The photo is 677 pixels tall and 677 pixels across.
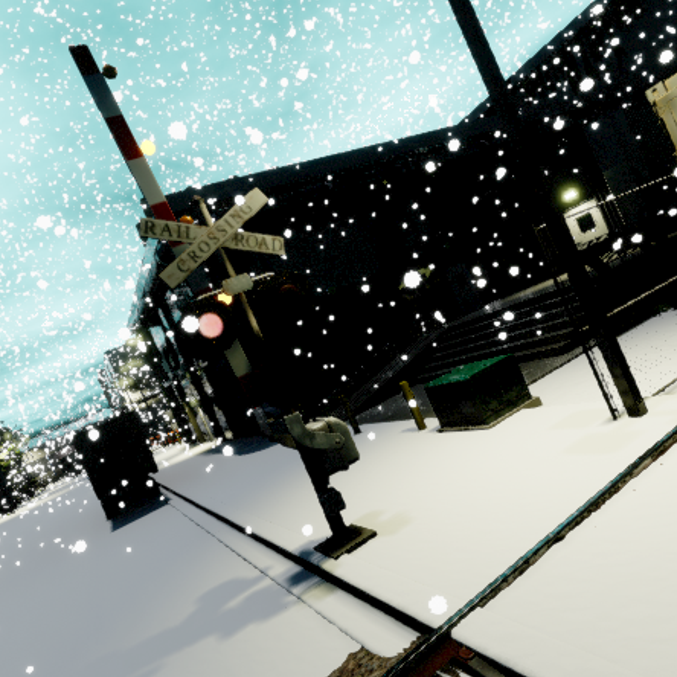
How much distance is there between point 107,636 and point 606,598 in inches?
287

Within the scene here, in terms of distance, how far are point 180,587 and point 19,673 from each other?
9.13ft

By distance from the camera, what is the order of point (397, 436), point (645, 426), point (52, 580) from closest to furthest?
point (645, 426) < point (397, 436) < point (52, 580)

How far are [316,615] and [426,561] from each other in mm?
1489

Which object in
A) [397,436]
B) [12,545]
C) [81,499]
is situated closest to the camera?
[397,436]

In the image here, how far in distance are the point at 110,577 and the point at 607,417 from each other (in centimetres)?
1062

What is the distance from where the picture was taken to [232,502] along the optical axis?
11830mm

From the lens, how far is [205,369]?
2646 cm

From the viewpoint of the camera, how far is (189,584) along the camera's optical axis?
8120mm

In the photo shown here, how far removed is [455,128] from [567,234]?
21.9m

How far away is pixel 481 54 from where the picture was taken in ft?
23.5

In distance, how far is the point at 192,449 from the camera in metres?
32.4

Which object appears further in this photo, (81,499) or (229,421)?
(81,499)

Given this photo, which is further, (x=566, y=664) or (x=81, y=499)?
(x=81, y=499)

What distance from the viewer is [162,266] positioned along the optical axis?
64.9 feet

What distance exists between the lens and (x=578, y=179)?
21.3m

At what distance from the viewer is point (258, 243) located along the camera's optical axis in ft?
22.4

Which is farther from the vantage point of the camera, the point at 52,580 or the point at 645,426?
the point at 52,580

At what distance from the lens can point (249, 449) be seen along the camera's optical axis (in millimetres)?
20448

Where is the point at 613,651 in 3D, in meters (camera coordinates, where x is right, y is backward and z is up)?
(1.77, -3.25, -2.05)

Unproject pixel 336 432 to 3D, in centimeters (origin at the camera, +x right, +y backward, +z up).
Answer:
(-6, -658, -129)

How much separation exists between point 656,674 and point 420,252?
2261 centimetres

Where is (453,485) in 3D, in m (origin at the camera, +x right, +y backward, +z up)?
(1.65, -7.22, -2.17)
